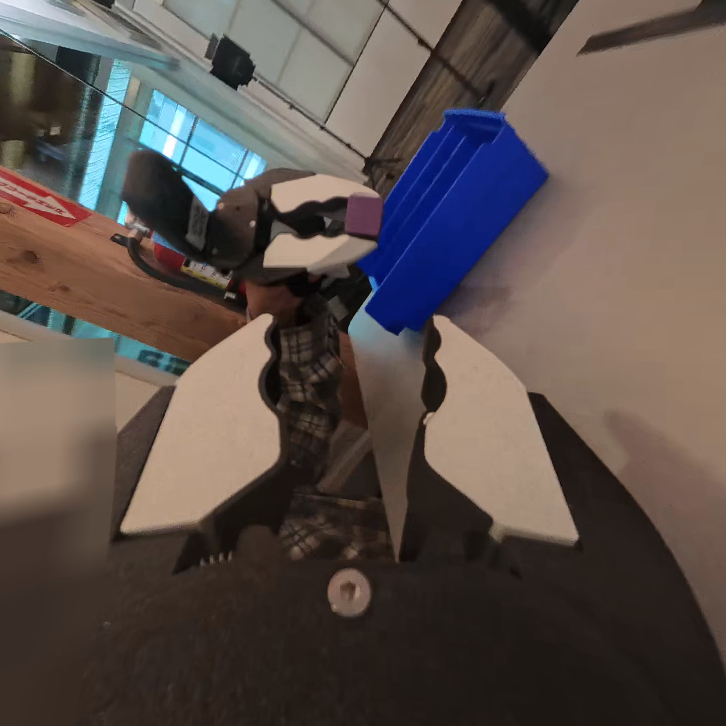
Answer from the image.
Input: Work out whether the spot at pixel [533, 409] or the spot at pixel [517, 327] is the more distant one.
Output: The spot at pixel [517, 327]
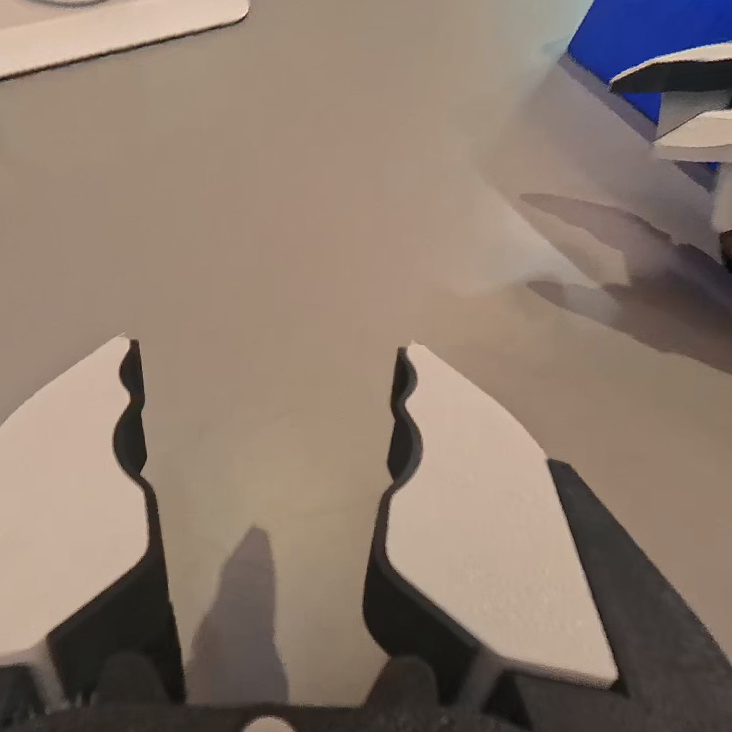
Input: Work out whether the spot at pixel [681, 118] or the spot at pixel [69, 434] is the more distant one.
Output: The spot at pixel [681, 118]
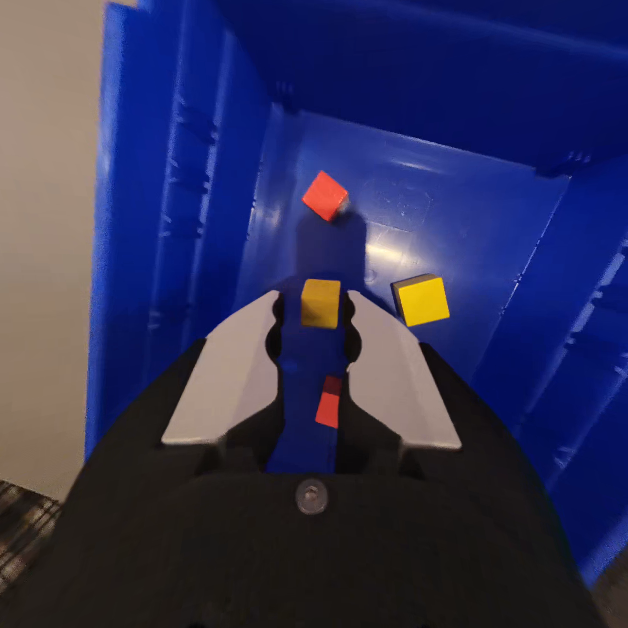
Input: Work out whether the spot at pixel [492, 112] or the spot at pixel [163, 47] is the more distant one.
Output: The spot at pixel [492, 112]
